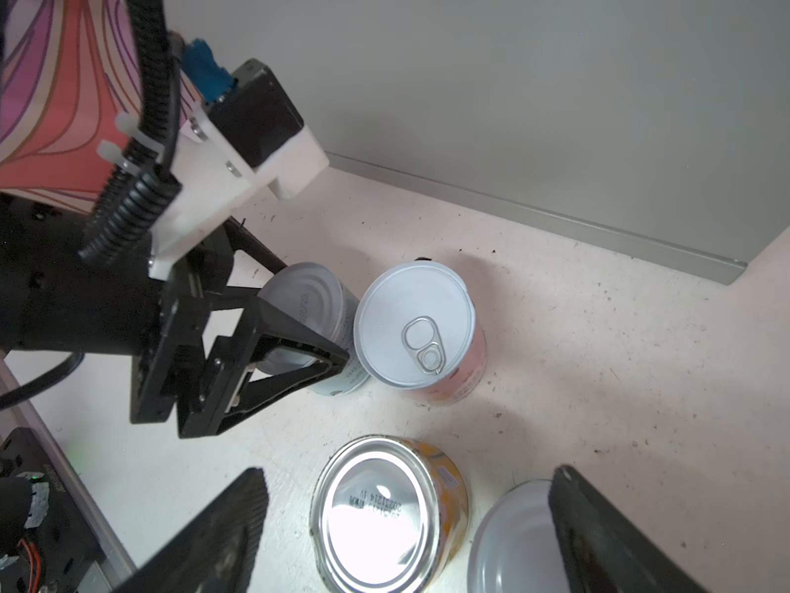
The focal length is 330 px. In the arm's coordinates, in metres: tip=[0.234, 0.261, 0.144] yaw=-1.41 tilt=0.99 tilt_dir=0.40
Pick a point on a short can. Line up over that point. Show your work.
Short can: pixel (389, 520)
Where the gripper would land: (474, 482)
Error right in the image: about -0.029 m
Error up in the image: about -0.014 m
Image right, in the arm's axes = (cos(yaw), sin(yaw)) = (cos(-1.41), sin(-1.41)) = (0.160, -0.987)
Image up, in the arm's axes = (-sin(yaw), cos(yaw)) = (0.987, 0.160)
Move = error right * image right + error up * image up = -0.029 * (0.160, -0.987) + (-0.014) * (0.987, 0.160) = (-0.018, 0.026) m
Goal = tip + move = (0.234, 0.261) + (-0.018, 0.026) = (0.216, 0.287) m
Length of the move = sqrt((-0.018)^2 + 0.026^2) = 0.032 m
Lined up before the move (within 0.02 m)? 0.032 >= 0.02, so no
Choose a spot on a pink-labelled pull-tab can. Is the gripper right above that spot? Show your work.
Pink-labelled pull-tab can: pixel (418, 332)
Where the gripper would land: (474, 482)
Error right in the image: about -0.016 m
Error up in the image: about 0.074 m
Image right, in the arm's axes = (cos(yaw), sin(yaw)) = (cos(-1.41), sin(-1.41)) = (0.160, -0.987)
Image up, in the arm's axes = (-sin(yaw), cos(yaw)) = (0.987, 0.160)
Move = error right * image right + error up * image up = -0.016 * (0.160, -0.987) + 0.074 * (0.987, 0.160) = (0.070, 0.028) m
Goal = tip + move = (0.234, 0.261) + (0.070, 0.028) = (0.304, 0.289) m
Length of the move = sqrt(0.070^2 + 0.028^2) = 0.075 m
Lined up (within 0.02 m)? 0.075 >= 0.02, so no
